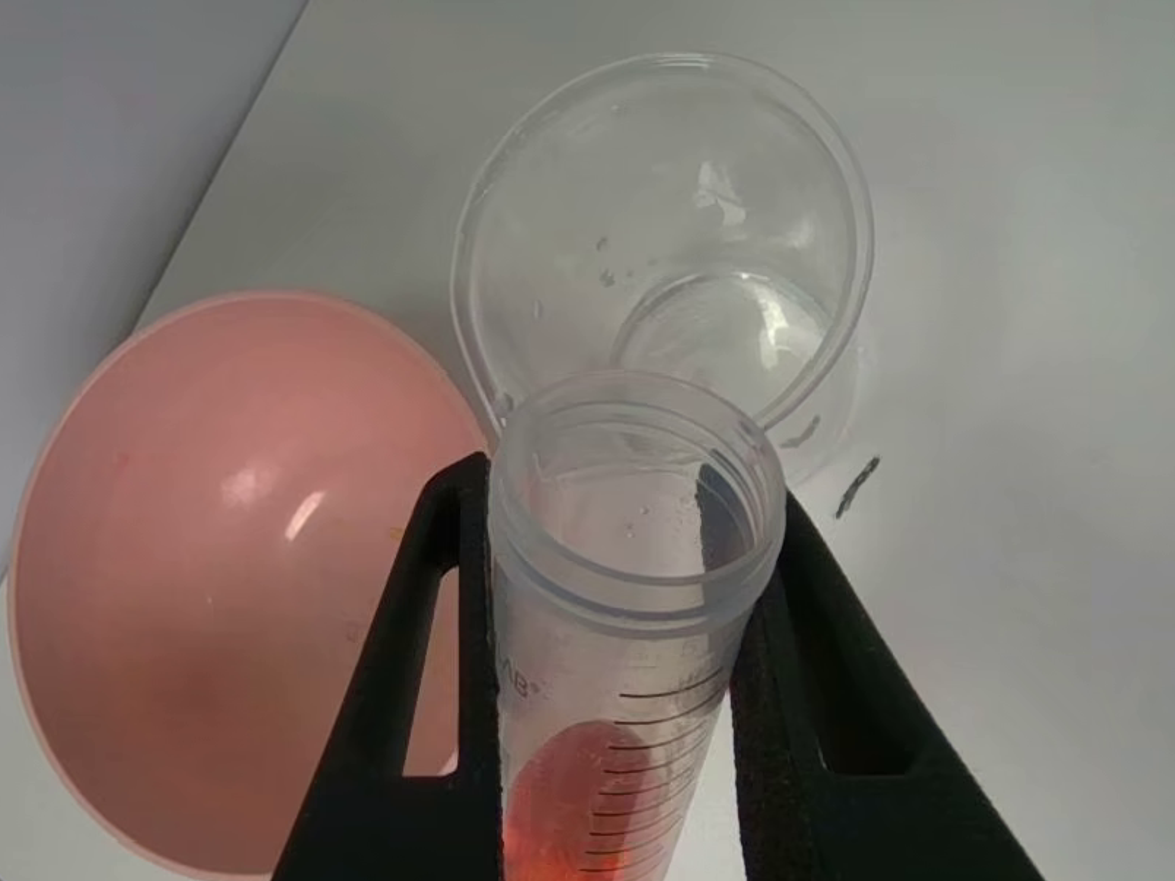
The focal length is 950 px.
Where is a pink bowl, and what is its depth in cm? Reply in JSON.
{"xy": [255, 440], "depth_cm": 28.6}
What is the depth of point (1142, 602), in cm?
23.8
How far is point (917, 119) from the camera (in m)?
0.266
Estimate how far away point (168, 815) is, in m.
0.250
